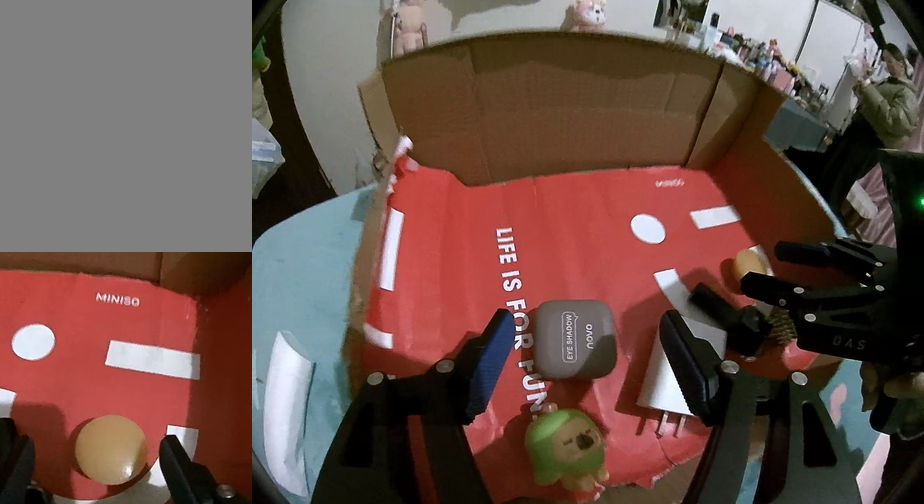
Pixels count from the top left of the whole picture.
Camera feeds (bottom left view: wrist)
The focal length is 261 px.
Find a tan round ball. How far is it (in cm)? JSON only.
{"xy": [111, 450], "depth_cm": 13.0}
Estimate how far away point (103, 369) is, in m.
0.174
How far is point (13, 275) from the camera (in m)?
0.226
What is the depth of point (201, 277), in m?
0.183
